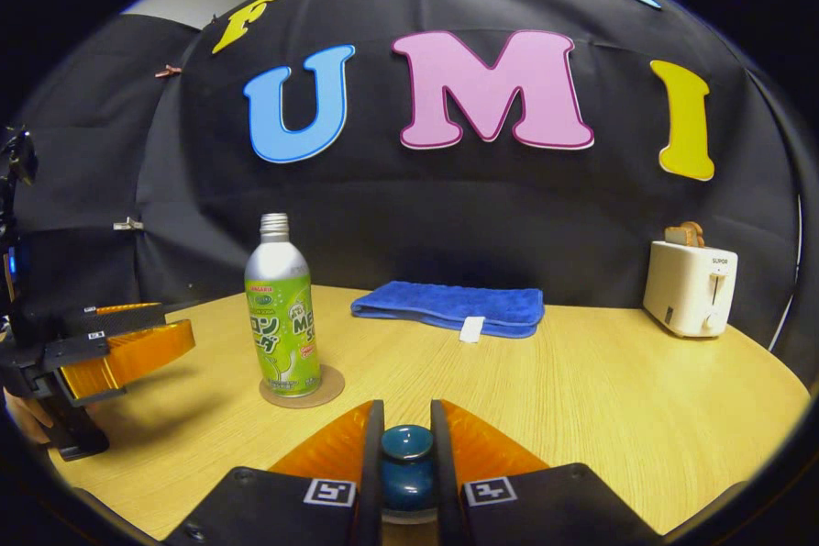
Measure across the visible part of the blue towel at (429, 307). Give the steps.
True span ≈ 37.5 cm
Edge pixels: (352, 303), (542, 314)
Apparent span = √((542 − 352)² + (314 − 303)²) = 190 px
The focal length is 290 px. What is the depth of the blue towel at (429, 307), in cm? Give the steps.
Depth = focal length × true span / apparent span = 290 × 37.5 / 190 = 57.2 cm
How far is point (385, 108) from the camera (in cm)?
52.9
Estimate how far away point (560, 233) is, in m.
0.533
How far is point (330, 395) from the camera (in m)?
0.280
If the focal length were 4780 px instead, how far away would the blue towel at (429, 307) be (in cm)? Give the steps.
Depth = focal length × true span / apparent span = 4780 × 37.5 / 190 = 943.4 cm
